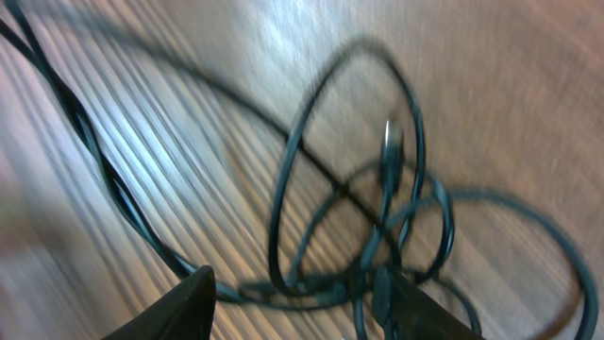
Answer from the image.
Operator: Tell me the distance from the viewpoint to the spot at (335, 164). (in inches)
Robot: About 5.6 inches
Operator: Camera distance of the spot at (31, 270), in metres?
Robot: About 0.185 metres
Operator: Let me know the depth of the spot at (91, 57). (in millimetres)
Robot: About 175 millimetres
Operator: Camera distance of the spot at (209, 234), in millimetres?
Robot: About 156 millimetres
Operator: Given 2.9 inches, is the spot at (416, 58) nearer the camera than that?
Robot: No
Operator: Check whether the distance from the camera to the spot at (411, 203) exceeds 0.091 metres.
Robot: Yes
